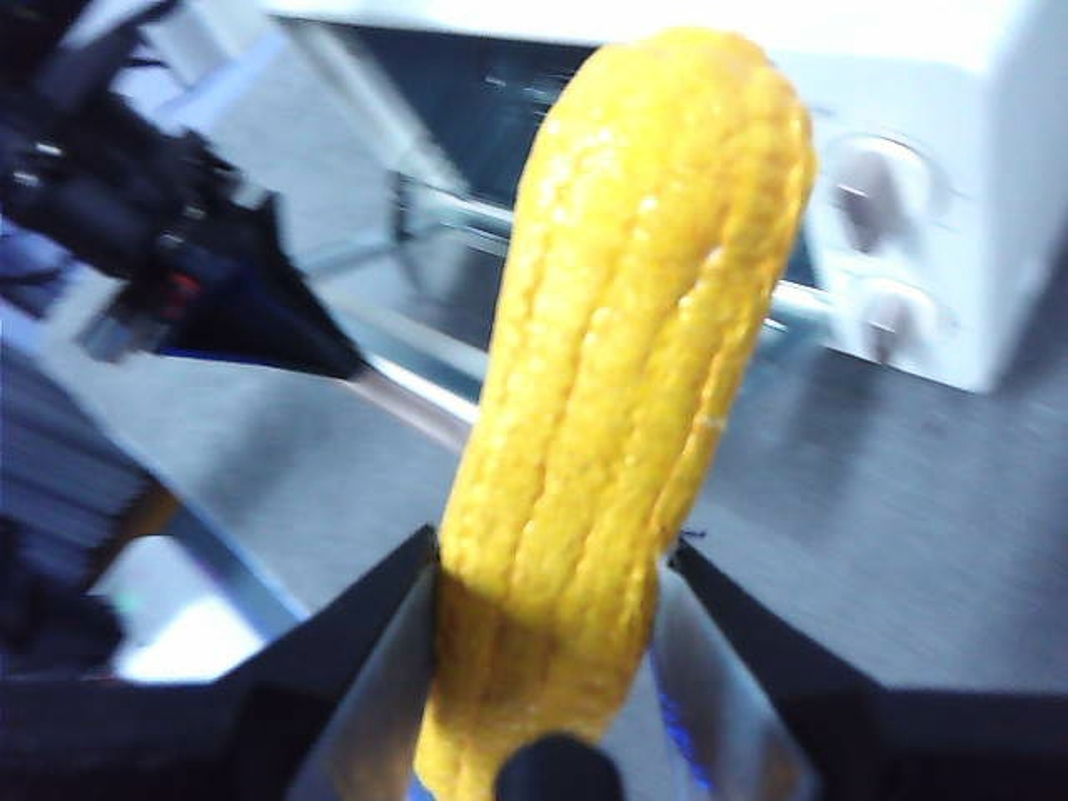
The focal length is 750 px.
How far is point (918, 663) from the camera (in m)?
0.317
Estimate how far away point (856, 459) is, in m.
0.369
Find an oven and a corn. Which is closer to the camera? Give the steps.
Oven: pixel (1003, 166), depth ≈ 23.0 cm
Corn: pixel (626, 367), depth ≈ 9.9 cm
Comparison: 9.9 < 23.0
Answer: corn
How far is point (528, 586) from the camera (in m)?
0.108
